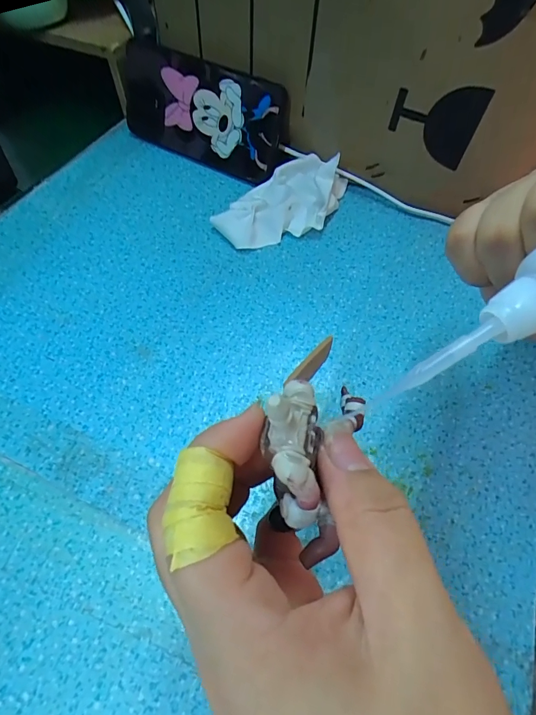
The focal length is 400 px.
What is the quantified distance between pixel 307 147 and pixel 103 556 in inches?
13.23

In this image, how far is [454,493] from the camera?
0.721ft

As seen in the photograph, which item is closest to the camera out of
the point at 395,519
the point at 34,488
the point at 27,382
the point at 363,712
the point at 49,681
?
the point at 363,712

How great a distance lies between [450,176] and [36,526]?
0.35 m

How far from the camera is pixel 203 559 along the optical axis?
0.313 ft

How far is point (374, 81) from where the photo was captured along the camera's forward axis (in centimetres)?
34.7

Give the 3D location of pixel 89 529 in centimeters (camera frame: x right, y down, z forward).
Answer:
(-9.2, 8.9, 20.5)

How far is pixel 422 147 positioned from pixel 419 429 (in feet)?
0.68

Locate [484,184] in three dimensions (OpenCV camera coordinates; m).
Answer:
(0.161, -0.128, 0.295)

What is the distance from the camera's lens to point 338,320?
0.909ft

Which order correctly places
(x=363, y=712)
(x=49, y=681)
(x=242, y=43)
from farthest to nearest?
(x=242, y=43) → (x=49, y=681) → (x=363, y=712)

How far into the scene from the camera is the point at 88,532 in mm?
205

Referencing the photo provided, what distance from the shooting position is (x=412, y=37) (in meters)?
0.27

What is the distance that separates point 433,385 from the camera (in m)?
0.25

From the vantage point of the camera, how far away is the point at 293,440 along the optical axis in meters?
0.11

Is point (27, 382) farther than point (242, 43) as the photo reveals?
No

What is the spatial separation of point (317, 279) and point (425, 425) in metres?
0.13

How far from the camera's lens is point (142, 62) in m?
0.34

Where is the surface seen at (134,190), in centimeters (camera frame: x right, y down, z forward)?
(-11.5, -14.3, 34.2)

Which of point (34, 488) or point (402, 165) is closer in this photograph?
point (34, 488)

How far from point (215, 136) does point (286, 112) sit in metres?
0.06

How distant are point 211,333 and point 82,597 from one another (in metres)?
0.16
